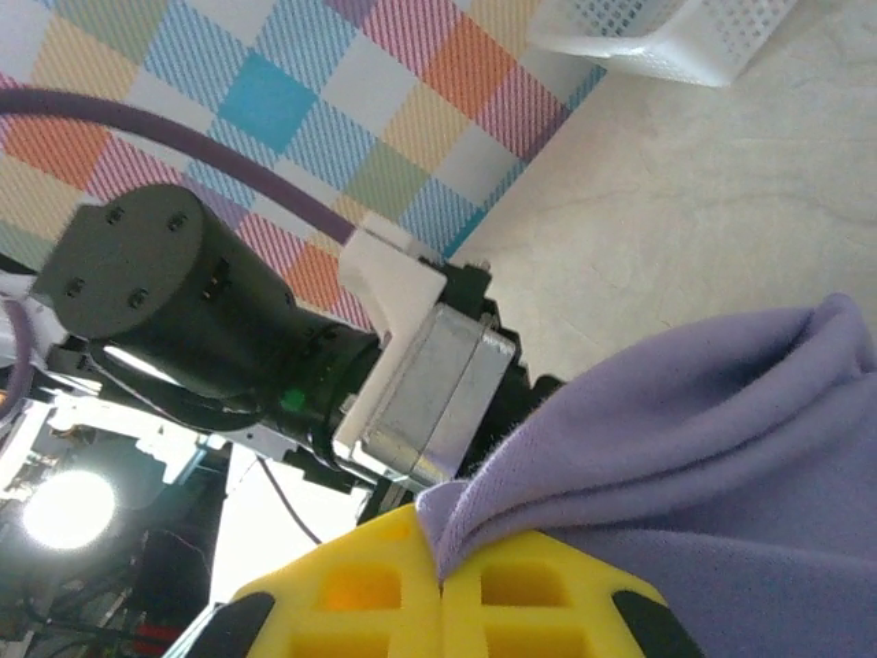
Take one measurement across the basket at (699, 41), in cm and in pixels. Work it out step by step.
Real size ≈ 21.0 cm
Opposite edges: (533, 43), (763, 43)
Size in the image = 763 − 533 = 230 px
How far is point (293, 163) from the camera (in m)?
0.681
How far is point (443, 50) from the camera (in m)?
0.634
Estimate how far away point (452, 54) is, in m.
0.639
